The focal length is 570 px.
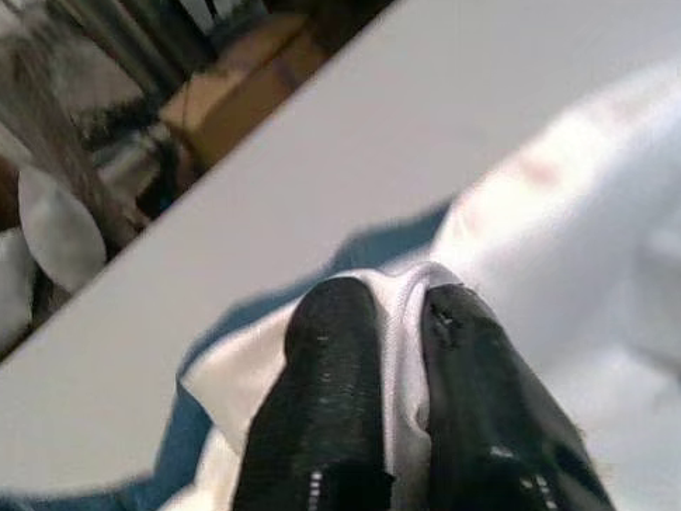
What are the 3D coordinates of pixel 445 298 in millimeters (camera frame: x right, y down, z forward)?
(16, 7, 84)

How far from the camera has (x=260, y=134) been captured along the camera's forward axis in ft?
1.955

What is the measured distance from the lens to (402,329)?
8.1cm

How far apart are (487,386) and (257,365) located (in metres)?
0.057

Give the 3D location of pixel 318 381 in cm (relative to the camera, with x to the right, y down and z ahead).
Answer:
(-0.3, 1.5, 6.6)

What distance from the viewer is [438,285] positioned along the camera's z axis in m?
0.090

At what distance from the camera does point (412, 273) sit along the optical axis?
0.094 metres

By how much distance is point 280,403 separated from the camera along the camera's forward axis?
0.065 m

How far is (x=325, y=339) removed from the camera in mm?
73

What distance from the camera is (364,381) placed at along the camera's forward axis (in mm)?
67

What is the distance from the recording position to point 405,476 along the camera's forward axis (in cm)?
6.6

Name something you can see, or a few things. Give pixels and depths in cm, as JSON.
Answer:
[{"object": "cloth", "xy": [405, 330], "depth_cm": 8.1}]
